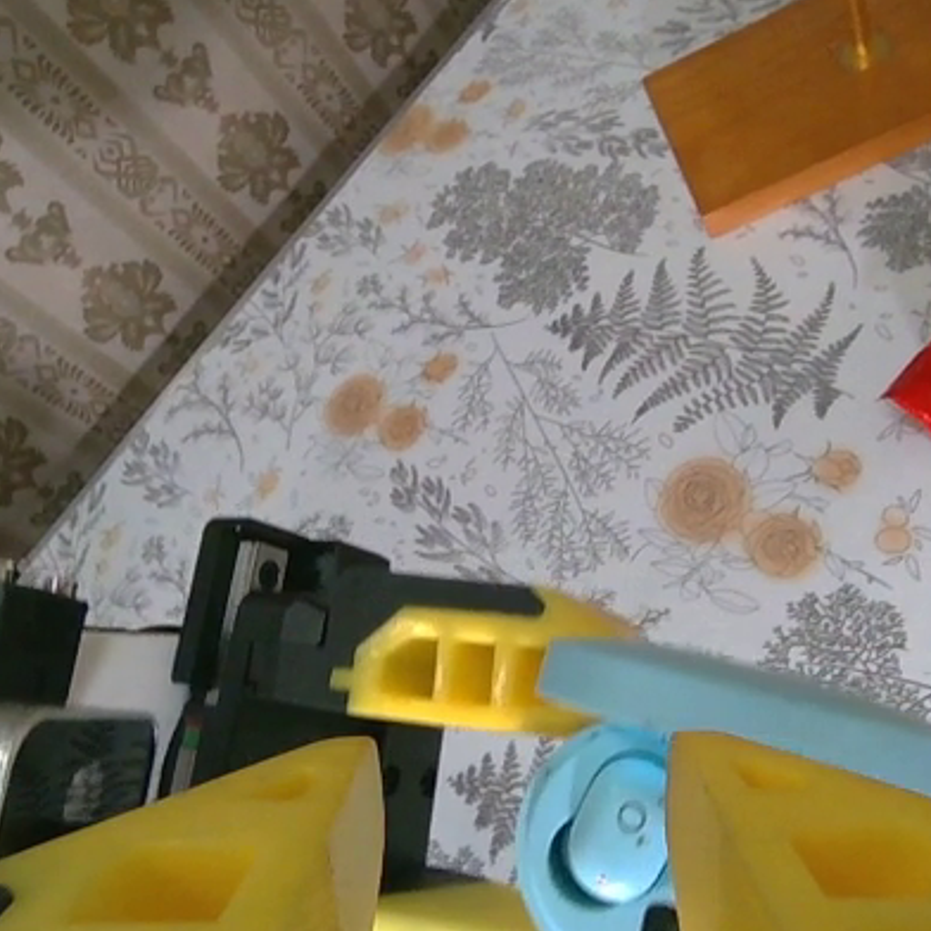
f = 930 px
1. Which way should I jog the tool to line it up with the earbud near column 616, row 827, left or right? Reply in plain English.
Relative to the end effector, the earbud near column 616, row 827 falls on the right.
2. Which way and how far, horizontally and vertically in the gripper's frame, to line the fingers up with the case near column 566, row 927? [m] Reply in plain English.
The sideways and vertical offset from the gripper's axis to the case near column 566, row 927 is 0.007 m right and 0.056 m down.
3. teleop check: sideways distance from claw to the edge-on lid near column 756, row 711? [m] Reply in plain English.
Laterally, the edge-on lid near column 756, row 711 lies away from the gripper tips by 0.029 m right.
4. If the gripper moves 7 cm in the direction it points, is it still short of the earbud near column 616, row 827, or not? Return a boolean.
false
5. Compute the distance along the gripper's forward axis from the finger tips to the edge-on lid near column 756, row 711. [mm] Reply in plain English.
The axial distance from the jaws to the edge-on lid near column 756, row 711 is 19 mm.
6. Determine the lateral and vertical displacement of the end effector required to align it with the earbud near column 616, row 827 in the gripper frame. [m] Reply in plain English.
Aligning the claw with the earbud near column 616, row 827 in the end effector's frame takes 0.015 m right and 0.042 m down.
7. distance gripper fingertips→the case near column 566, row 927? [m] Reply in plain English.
The separation between the fingertips and the case near column 566, row 927 measures 0.062 m.
